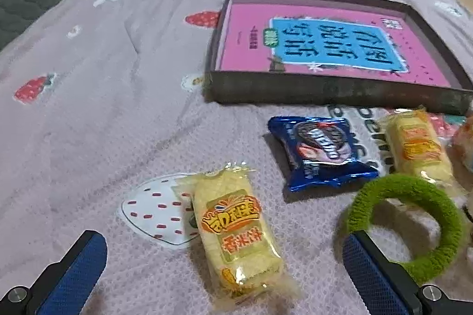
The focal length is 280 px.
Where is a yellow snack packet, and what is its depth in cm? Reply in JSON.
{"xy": [243, 256], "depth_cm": 15.0}
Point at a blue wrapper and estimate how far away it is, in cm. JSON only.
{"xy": [319, 146], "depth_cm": 20.0}
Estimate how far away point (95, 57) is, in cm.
32.9
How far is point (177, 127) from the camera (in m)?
0.244
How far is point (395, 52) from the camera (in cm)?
31.3
